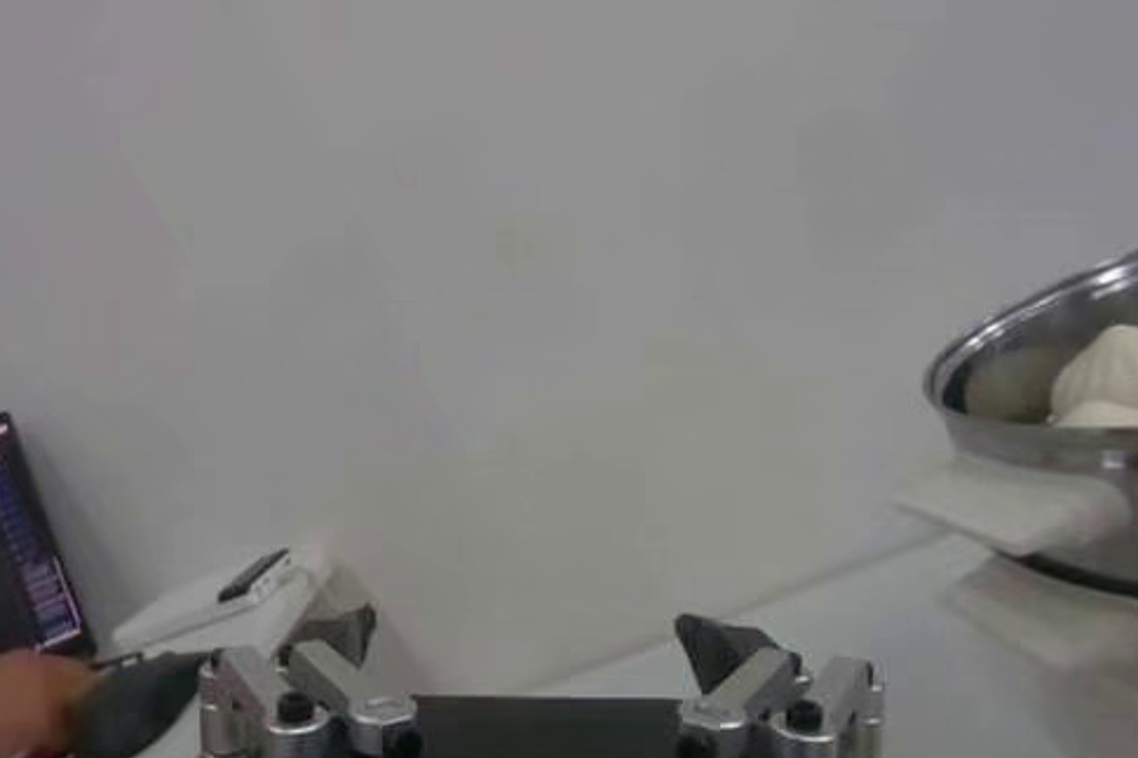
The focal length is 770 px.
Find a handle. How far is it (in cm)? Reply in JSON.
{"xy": [1028, 510], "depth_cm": 30.9}
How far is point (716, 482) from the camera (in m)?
0.700
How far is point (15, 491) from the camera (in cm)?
72.9
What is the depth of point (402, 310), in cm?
69.1
